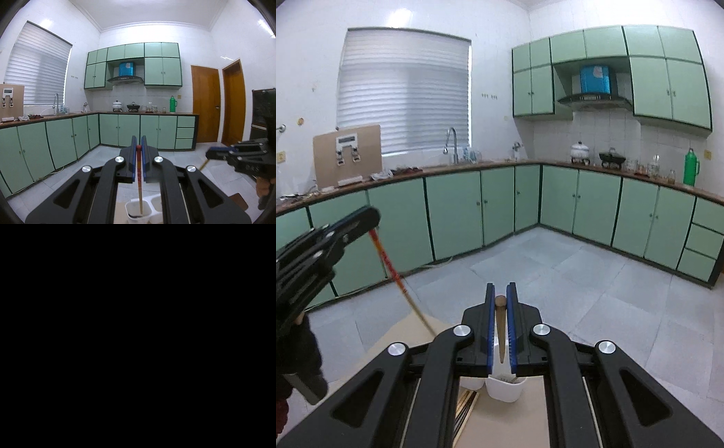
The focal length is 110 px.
Input: So how far away from us is pixel 204,94 in this picture? Report lengths in meters. A rough figure will do.
Output: 2.3
Input: Estimate depth: pixel 134,34. Report lengths in meters. A rough figure will do.
Output: 2.5
Input: Check whether the distance from the camera to pixel 217,54 exceeds 3.8 m.
Output: no
Input: Can you tell how far pixel 209,95 is from the camera? Report lengths in meters. A rough figure will do.
Output: 2.2
Input: Let me know whether pixel 132,119 is farther from the camera than 4.9 m.
Output: no
Input: How far from the camera would you say pixel 200,40 is? Report lengths in meters. A rough figure will do.
Output: 2.1
